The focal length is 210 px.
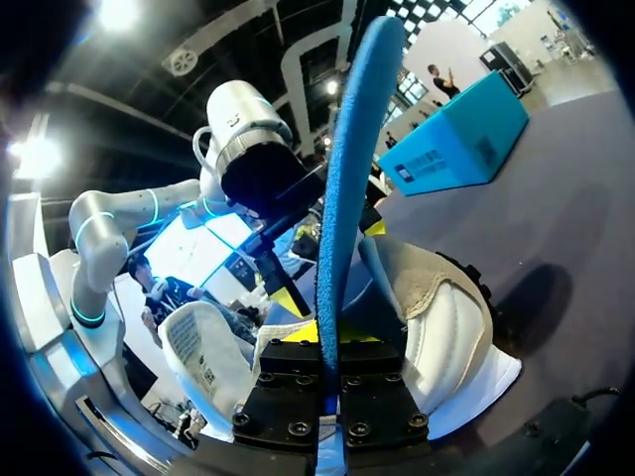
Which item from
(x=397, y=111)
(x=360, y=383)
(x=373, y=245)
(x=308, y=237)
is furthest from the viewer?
(x=397, y=111)

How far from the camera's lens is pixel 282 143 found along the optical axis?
0.154 m

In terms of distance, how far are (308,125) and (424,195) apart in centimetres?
772.8

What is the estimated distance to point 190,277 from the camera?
61.72 inches

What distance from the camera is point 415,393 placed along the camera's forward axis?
6.9cm

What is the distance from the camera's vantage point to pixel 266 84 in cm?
454.2

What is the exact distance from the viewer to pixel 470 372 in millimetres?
74

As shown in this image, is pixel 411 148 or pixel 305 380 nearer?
pixel 305 380

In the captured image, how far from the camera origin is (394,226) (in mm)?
489

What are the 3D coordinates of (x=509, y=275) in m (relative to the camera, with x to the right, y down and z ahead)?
(0.158, 0.028, 0.134)

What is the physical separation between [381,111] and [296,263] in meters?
3.017

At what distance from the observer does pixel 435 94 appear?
435.5 cm

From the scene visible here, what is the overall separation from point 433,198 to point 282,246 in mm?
2799

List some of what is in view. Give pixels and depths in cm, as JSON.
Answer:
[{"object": "insole", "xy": [352, 149], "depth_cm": 6.3}, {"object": "shoe", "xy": [445, 326], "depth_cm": 7.5}]

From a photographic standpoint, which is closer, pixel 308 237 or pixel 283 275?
pixel 283 275

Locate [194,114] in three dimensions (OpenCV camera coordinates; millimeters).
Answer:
(-3562, -3376, 3794)

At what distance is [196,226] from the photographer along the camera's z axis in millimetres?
581

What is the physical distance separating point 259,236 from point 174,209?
49.8 centimetres
